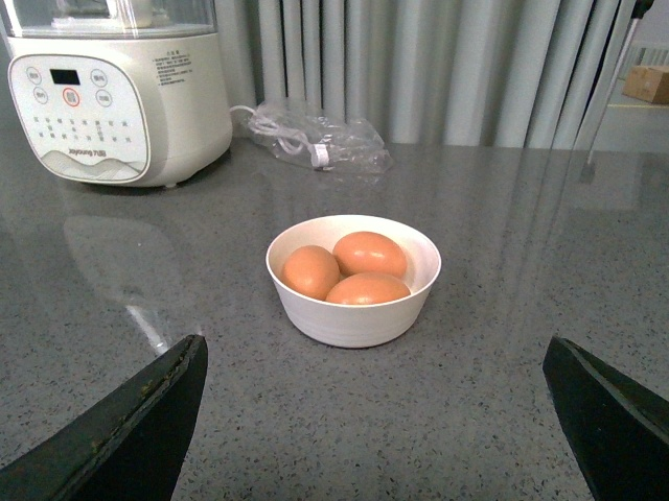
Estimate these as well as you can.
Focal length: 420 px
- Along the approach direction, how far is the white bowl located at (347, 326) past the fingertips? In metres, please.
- That'd be 0.119 metres.
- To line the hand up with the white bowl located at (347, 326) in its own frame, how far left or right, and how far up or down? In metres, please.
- In the gripper's frame, pointing the fingers straight at the white bowl located at (347, 326) calls for a shift of 0.001 metres to the left and 0.092 metres down.
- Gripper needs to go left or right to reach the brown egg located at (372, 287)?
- Easy: right.
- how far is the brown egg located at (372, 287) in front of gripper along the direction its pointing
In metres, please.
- Roughly 0.137 metres ahead of the tips.
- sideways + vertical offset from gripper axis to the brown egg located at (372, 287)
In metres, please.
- The alignment correction needed for the brown egg located at (372, 287) in the end effector's frame is 0.015 metres to the right and 0.076 metres down.
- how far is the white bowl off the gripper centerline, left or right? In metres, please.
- 0.001 metres to the left to line up with the white bowl.
